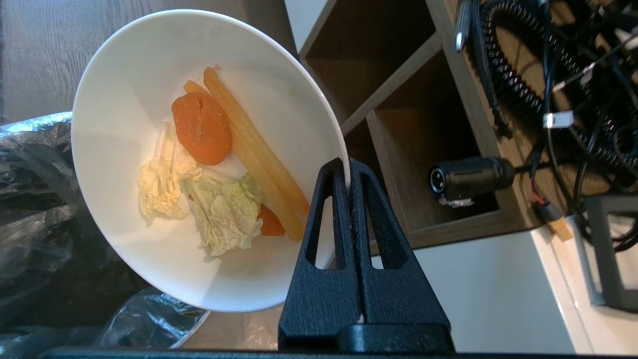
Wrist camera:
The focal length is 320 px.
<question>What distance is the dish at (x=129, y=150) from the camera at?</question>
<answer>0.154 m.</answer>
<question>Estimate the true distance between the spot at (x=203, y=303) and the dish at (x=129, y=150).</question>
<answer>0.081 m.</answer>
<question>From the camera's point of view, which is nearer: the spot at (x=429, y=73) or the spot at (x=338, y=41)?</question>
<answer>The spot at (x=429, y=73).</answer>
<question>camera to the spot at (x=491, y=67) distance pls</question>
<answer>0.271 m.</answer>
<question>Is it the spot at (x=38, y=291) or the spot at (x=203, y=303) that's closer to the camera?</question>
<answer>The spot at (x=203, y=303).</answer>
